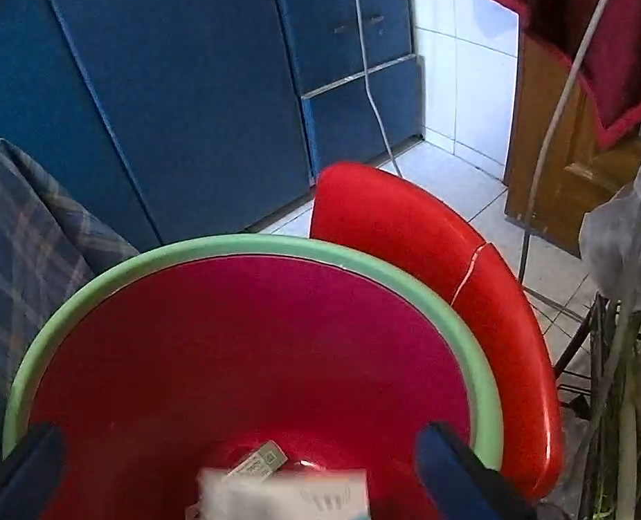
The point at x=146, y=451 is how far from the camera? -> about 284 mm
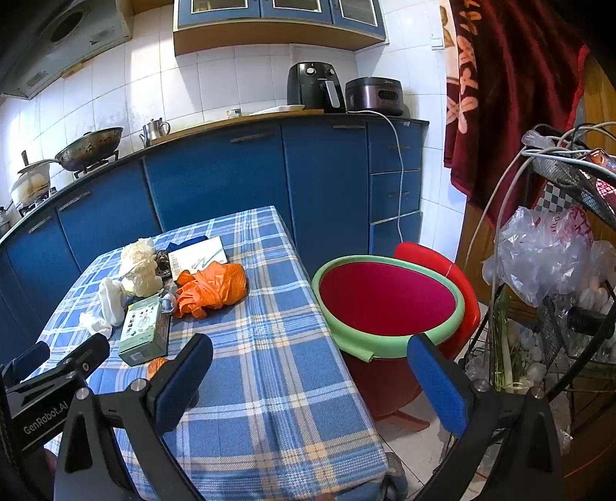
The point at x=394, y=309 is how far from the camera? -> about 477 mm
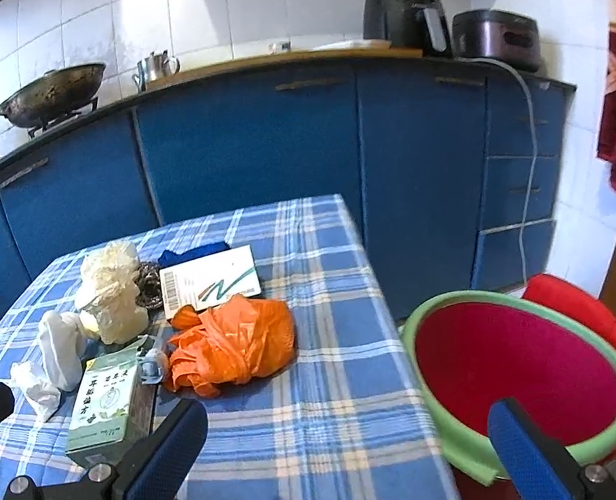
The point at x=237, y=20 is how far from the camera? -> about 975 mm
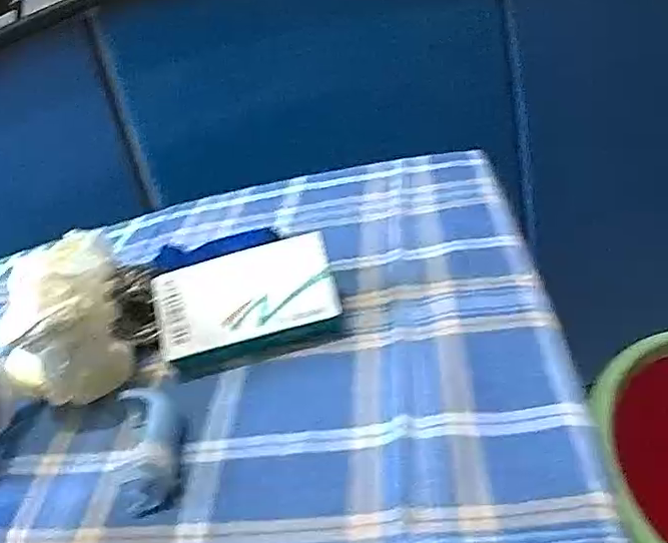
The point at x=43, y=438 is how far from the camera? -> about 287 mm
